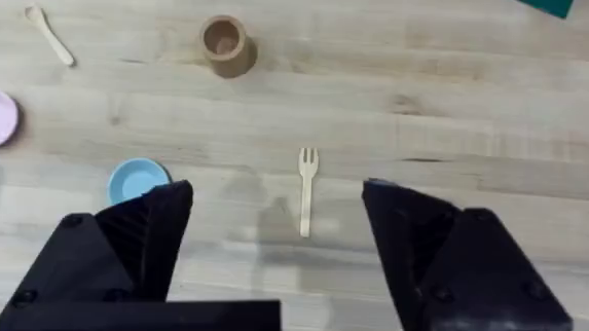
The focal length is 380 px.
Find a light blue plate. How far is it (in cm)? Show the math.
Location: (137, 179)
Endpoints: (108, 186), (164, 167)
Size in the image = √((164 - 108)² + (186 - 167)²) = 59 px
Real size ≈ 7.5 cm
Depth = focal length · real size / size in the image = 380 · 7.5 / 59 = 48.3 cm
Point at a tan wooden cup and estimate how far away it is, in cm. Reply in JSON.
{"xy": [223, 44], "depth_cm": 48.6}
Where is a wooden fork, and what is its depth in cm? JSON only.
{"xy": [305, 189], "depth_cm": 47.8}
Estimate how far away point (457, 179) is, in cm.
47.6
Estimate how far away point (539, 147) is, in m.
0.479
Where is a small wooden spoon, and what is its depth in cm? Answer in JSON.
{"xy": [49, 33], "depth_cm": 51.9}
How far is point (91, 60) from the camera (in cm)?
51.4
